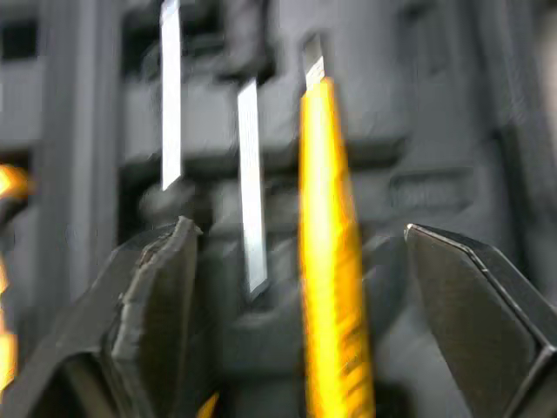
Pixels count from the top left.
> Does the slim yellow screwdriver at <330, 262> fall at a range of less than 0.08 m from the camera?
No
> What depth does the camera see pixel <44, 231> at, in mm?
Depth: 119 mm.
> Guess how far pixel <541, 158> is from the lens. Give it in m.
Approximately 0.108 m.
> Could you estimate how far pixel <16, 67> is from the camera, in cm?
The camera is 13.3 cm from pixel <16, 67>.
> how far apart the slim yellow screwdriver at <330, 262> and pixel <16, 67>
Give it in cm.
Approximately 14.2 cm.
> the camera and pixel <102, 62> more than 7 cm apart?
Yes
